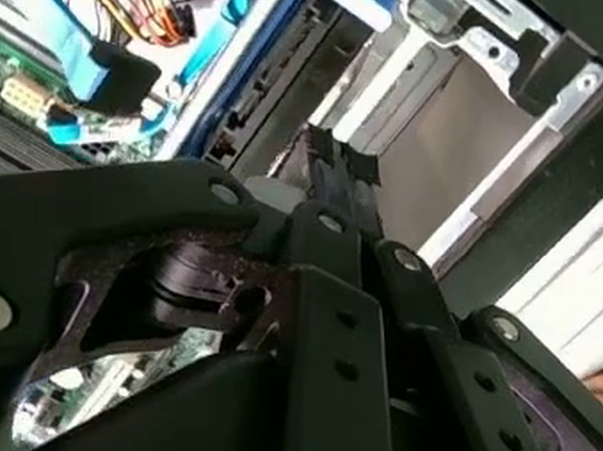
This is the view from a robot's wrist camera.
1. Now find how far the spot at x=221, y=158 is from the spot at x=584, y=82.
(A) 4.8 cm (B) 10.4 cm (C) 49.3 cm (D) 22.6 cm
(B)
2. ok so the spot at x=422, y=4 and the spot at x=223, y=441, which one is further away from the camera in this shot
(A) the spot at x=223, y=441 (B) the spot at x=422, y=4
(B)
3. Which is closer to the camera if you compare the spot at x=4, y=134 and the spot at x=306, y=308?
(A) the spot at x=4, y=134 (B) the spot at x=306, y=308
(B)
